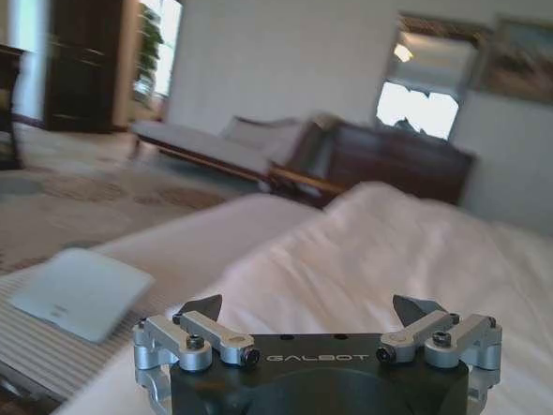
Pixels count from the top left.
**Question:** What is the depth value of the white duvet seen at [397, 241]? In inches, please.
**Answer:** about 35.0 inches

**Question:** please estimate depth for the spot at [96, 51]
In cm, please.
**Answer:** about 413.0 centimeters

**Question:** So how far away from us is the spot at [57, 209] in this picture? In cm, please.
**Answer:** about 213.5 centimeters

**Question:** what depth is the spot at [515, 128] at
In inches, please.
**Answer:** about 120.7 inches

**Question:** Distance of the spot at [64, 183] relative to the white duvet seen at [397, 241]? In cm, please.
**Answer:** about 243.4 centimeters

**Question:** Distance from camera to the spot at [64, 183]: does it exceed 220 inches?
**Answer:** no

